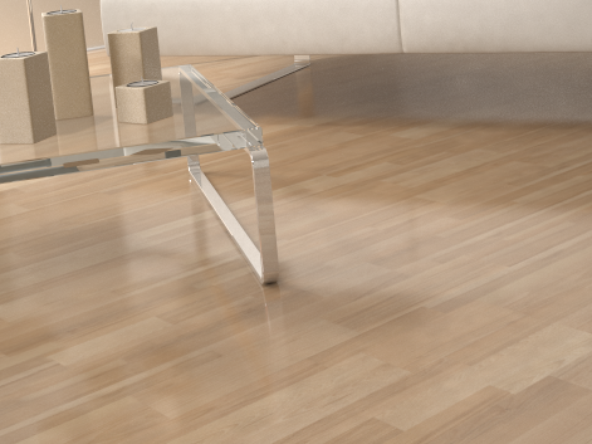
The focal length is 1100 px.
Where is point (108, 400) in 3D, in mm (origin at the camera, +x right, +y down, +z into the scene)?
(-233, 218, 1453)

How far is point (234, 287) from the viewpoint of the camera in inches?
70.5

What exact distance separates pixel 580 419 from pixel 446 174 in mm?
1069

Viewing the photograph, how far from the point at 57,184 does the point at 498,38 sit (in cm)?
107

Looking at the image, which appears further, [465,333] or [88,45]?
[88,45]

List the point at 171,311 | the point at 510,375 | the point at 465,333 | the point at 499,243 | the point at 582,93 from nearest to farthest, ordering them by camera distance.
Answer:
the point at 510,375
the point at 465,333
the point at 171,311
the point at 499,243
the point at 582,93

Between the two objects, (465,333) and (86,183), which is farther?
(86,183)

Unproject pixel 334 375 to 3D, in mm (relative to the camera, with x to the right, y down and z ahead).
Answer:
(51, 192, 1454)

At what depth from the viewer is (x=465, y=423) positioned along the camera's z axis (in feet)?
4.27

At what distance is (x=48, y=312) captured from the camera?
1.77 metres

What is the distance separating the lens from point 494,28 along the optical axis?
2543 millimetres

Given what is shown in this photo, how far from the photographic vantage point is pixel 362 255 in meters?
1.87

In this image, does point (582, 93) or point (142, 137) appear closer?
point (142, 137)

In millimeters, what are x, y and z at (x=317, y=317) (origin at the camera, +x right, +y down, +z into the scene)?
(32, 135, 1640)

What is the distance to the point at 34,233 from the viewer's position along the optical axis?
2176mm

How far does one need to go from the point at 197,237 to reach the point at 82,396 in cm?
62

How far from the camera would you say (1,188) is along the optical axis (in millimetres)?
2536

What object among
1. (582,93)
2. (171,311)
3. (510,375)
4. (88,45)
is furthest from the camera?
(88,45)

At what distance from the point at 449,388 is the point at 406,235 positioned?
587 millimetres

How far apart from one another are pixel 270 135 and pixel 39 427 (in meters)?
1.49

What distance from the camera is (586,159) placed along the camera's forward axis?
7.58ft

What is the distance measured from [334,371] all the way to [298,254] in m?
0.47

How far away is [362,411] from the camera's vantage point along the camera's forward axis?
135 cm
